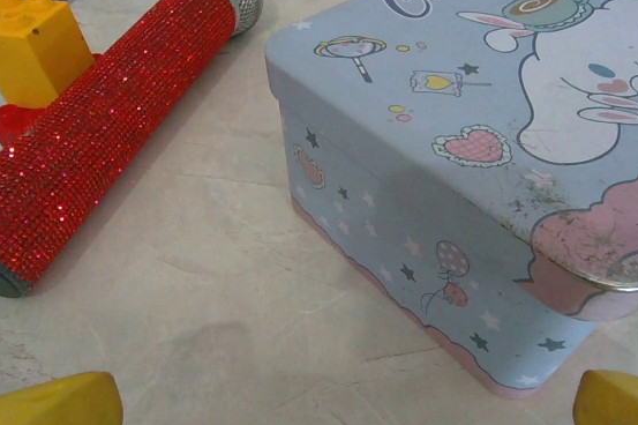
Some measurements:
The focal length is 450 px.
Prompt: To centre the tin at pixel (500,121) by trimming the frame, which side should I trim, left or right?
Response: left

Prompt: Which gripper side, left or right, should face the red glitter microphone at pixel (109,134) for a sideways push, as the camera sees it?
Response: left

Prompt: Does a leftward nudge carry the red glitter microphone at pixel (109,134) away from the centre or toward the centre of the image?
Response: away from the centre

